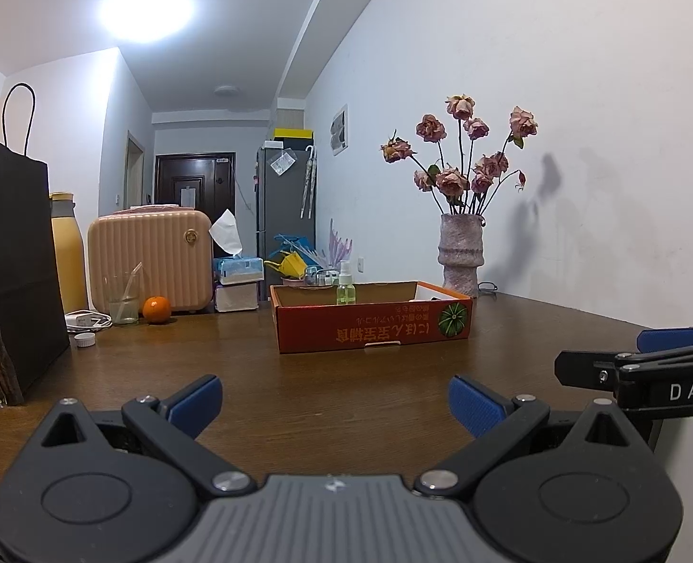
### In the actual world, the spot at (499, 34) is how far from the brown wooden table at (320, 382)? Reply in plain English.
About 123.7cm apart.

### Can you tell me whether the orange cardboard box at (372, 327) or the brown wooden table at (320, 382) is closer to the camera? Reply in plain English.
The brown wooden table, it seems.

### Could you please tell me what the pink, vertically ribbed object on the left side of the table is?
It looks like a hard-shell suitcase.

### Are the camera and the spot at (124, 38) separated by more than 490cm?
Nope

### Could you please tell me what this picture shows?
It shows a gripper's view across a cluttered brown table in a home, with various household items on it and a door in the background.

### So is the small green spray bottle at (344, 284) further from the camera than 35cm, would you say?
Yep

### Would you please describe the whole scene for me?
A dark brown table stretches away from a black gripper with blue pads, and various household things are set out on it. The walls are pale, and a bright ceiling light shines at the upper left. Further back, there are a dark door and a tall grey appliance that looks like a refrigerator.

